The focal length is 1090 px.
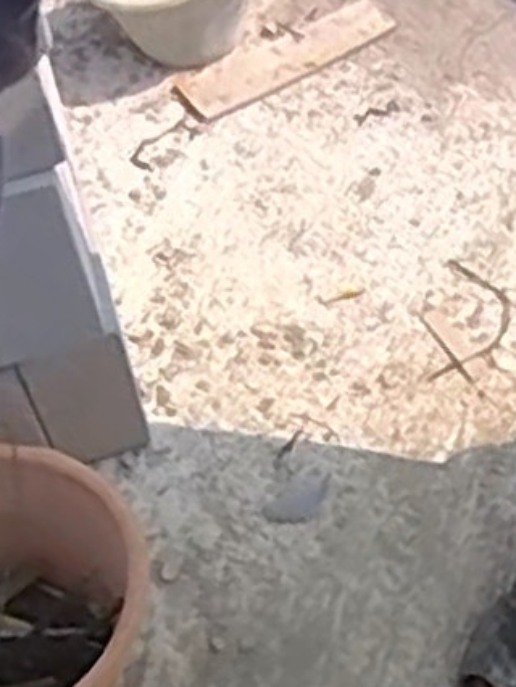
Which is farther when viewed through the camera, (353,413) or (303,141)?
(303,141)

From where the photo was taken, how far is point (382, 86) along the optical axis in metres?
1.52

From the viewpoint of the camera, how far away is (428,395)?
1.19 m

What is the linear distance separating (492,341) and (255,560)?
366mm

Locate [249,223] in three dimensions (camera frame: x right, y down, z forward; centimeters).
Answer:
(-1.0, -15.3, 138.0)

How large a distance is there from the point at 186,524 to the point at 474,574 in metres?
0.29

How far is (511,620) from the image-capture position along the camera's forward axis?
0.99 metres

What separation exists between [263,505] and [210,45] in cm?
70.9

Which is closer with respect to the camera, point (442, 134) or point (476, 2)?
point (442, 134)

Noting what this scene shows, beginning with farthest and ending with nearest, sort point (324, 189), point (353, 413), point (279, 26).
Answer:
point (279, 26) → point (324, 189) → point (353, 413)

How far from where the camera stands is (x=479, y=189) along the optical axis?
1.38 m

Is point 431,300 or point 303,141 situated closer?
point 431,300

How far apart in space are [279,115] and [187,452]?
0.55 m

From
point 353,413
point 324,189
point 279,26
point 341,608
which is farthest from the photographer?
point 279,26

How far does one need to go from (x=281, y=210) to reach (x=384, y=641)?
0.58m

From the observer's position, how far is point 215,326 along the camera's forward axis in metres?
1.28

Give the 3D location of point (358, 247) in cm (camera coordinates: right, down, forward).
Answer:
(12.5, -11.9, 133.6)

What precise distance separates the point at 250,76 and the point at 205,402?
1.835ft

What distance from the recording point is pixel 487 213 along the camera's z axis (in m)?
1.35

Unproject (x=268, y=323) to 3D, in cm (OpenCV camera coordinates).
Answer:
(1.3, -2.4, 127.4)

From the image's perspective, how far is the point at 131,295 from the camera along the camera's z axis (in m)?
1.31

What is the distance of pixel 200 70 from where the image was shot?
1.54 m

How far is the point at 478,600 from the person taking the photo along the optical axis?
1035mm
